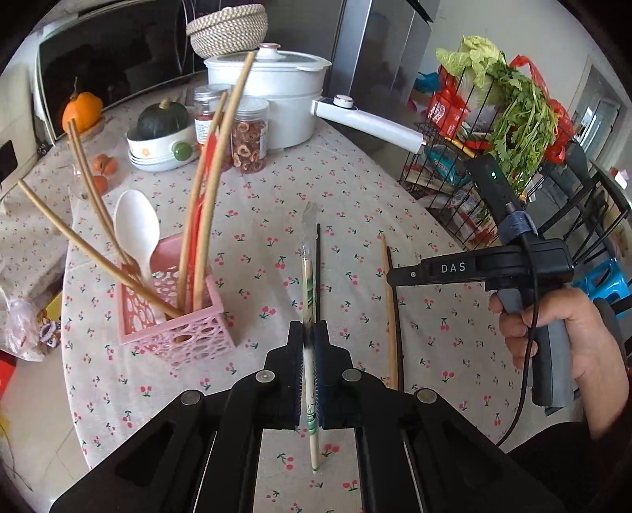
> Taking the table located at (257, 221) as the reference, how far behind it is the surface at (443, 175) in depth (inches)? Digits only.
5.1
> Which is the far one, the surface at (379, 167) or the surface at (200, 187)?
surface at (379, 167)
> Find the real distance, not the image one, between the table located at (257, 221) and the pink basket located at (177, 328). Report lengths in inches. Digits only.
8.2
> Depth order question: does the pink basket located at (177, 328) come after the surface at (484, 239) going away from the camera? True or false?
False
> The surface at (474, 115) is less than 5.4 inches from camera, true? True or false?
False
